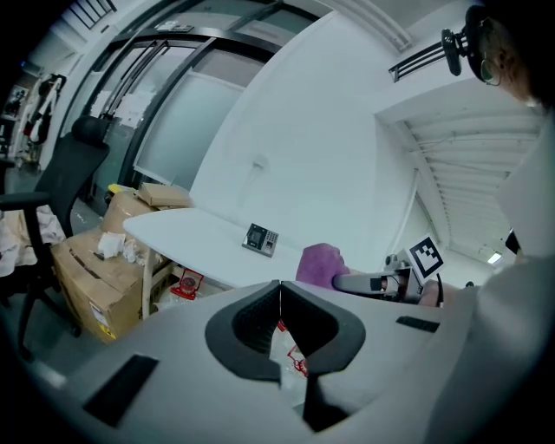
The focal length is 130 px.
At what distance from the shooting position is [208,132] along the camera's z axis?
40.35 inches

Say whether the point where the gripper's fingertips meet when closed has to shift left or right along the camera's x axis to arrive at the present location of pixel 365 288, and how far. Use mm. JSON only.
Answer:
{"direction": "right", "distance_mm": 131}

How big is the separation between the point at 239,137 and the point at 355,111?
1.166 meters

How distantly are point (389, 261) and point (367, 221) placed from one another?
4.163ft

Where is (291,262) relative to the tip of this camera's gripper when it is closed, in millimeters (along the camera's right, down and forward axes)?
(65, 171, 578)

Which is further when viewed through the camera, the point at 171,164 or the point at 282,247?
the point at 171,164

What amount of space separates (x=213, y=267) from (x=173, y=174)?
1.220m

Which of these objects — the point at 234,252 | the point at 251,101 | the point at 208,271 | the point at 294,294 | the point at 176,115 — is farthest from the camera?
the point at 176,115

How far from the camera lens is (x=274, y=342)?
0.439 metres

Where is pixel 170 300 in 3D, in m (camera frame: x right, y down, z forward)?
(-0.488, 0.360, 0.437)

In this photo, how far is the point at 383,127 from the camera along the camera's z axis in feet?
3.548

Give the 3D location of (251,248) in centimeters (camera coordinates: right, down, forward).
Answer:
(-12.3, 12.8, 59.4)

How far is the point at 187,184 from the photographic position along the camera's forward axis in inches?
42.71

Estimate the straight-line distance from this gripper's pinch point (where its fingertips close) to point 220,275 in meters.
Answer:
0.300

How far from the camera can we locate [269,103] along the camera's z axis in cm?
80.9

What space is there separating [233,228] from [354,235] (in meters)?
1.161

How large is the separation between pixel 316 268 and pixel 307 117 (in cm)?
116.7

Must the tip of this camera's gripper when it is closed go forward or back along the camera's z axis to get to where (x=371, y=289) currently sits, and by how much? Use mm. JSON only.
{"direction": "forward", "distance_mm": 57}

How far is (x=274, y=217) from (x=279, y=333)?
75.2 cm

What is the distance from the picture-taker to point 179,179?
105.5cm

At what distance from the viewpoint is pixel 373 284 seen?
16.8 centimetres

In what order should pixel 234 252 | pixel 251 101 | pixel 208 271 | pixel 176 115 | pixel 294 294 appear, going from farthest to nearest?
pixel 176 115 → pixel 251 101 → pixel 234 252 → pixel 208 271 → pixel 294 294

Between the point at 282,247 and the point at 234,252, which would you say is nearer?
the point at 234,252

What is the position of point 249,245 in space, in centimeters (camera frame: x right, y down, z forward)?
(-13.4, 11.5, 59.1)

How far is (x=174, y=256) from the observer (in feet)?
0.998

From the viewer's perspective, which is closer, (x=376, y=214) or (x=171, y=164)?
(x=171, y=164)

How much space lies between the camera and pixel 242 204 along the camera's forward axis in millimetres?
935
